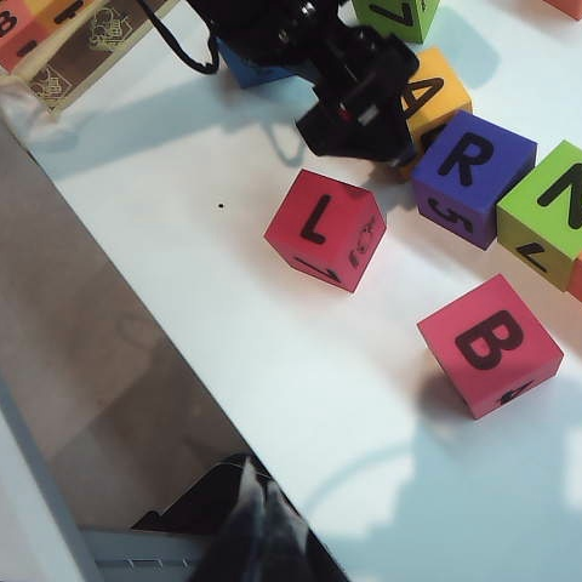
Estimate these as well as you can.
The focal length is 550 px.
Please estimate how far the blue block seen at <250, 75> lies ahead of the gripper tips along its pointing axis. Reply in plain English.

Approx. 0.395 m.

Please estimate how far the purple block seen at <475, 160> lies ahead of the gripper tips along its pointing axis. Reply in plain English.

Approx. 0.241 m.

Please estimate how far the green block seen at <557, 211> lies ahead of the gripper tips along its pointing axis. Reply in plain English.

Approx. 0.205 m.

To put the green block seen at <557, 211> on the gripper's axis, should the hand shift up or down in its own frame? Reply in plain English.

It's down in the gripper's frame.

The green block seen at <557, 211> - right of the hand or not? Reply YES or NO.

YES

